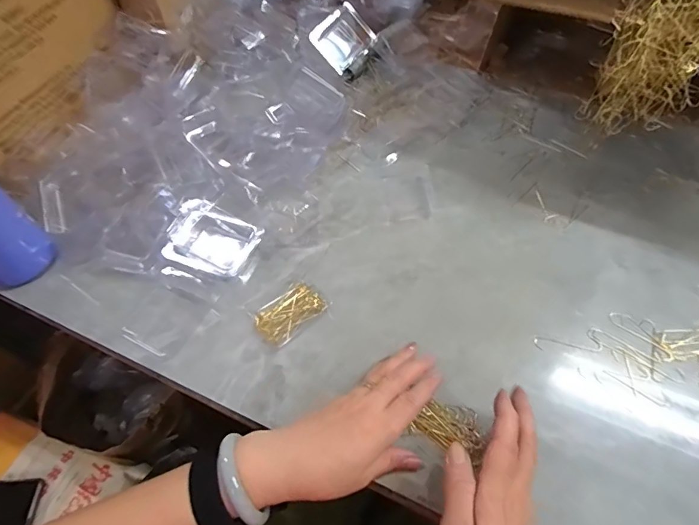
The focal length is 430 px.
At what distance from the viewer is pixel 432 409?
0.392 m

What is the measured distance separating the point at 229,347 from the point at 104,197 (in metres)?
0.244

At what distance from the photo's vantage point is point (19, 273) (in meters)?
0.481

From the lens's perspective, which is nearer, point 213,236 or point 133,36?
point 213,236

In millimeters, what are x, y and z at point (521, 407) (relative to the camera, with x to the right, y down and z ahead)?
(138, 115, 344)

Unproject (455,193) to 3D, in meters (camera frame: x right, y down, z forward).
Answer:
(0.134, -0.088, 0.536)

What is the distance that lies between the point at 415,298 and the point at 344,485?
0.649 ft

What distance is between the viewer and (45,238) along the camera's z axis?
1.581ft

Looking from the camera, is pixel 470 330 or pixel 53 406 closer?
pixel 470 330

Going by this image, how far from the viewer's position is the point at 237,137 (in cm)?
57.5

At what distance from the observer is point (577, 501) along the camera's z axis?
353mm

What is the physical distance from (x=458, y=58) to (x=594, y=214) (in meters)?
0.346

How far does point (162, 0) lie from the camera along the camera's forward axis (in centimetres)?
60.0

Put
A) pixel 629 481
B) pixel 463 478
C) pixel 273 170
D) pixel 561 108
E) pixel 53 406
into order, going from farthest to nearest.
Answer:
pixel 53 406 → pixel 561 108 → pixel 273 170 → pixel 629 481 → pixel 463 478

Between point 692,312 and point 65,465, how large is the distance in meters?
0.831

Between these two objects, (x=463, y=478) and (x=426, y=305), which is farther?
(x=426, y=305)

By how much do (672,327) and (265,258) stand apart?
0.433 m

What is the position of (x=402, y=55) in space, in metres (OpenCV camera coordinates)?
(0.086, -0.334, 0.681)

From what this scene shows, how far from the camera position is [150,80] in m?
0.602

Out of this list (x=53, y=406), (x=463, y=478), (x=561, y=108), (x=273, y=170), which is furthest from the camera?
(x=53, y=406)

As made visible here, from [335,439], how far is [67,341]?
2.086 feet

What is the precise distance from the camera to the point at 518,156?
0.571 m

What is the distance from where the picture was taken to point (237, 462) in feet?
1.061
